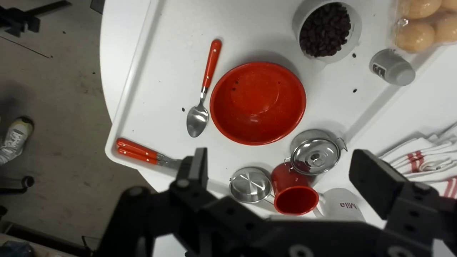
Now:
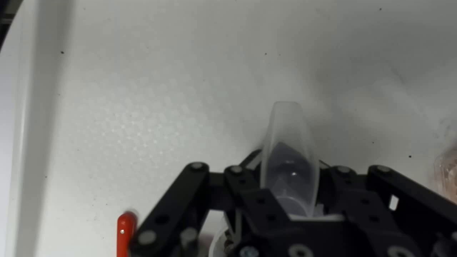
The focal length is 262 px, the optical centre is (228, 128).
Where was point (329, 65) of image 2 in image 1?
out of view
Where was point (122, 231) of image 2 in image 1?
[214, 50]
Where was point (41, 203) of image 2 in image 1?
[151, 33]
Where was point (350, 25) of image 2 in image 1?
out of view
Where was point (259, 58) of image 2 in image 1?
out of view
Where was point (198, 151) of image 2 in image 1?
out of view
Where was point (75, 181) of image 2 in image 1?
[179, 14]
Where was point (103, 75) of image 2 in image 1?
out of view
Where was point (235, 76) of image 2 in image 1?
out of view
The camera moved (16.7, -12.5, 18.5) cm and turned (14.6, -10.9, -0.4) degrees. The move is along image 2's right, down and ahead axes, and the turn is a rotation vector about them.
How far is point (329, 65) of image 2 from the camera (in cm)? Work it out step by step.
Match in image 1: out of view, so can't triangulate
Depth ≈ 19.7 cm
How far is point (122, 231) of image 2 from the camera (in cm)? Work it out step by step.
Match in image 1: (214, 50)
Lens distortion: small
With the camera's turn undone = (214, 50) rotated by (-14.6, 10.9, 0.4) degrees = (264, 119)
Disparity in x = 264 - 122 = 142 px
Pixels from centre = 264 - 228 = 36 px
Depth = (focal length * move right - pixels from centre * move ahead) / disparity = (262 * 16.7 - 36 * 18.5) / 142 = (4375.4 - 666) / 142 = 3709.4 / 142 = 26.1 cm
